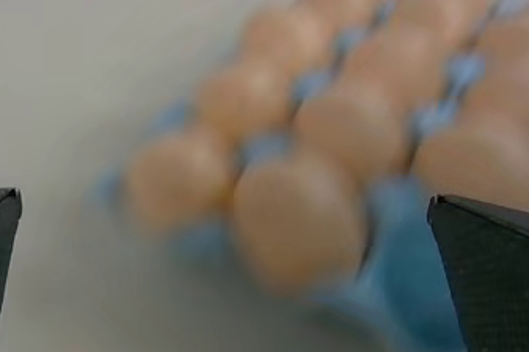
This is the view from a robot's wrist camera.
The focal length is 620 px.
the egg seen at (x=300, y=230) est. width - 3.8 centimetres
